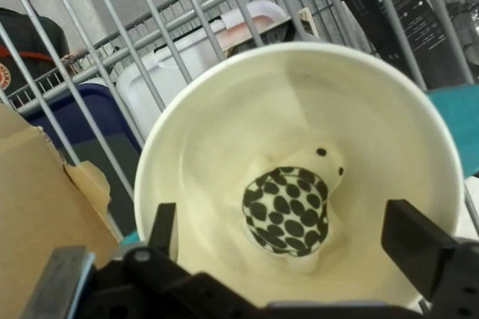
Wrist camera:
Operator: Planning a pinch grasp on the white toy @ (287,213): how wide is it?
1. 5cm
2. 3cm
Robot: 1.
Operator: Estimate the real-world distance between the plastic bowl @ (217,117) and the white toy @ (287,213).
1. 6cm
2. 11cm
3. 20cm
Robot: 1.
